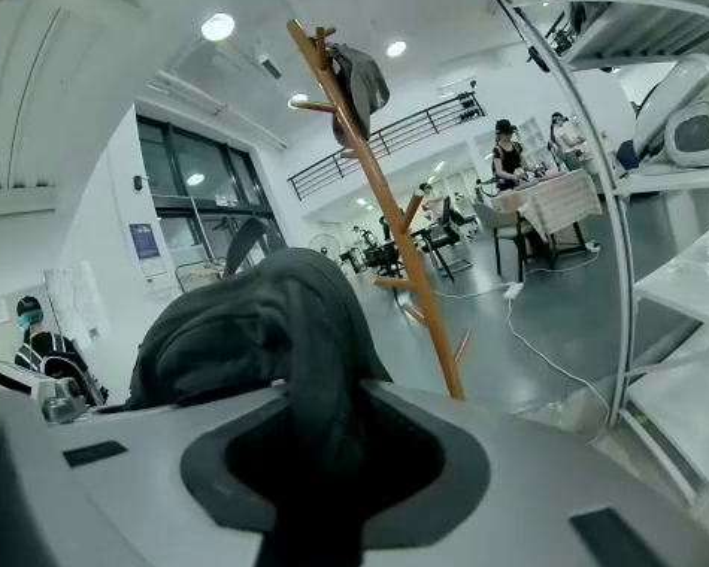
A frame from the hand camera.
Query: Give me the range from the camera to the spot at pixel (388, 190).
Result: 1.3 feet
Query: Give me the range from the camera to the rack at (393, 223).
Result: 1.3 feet
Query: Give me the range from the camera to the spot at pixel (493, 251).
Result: 9.6 feet
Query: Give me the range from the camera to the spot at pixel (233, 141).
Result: 13.7 feet
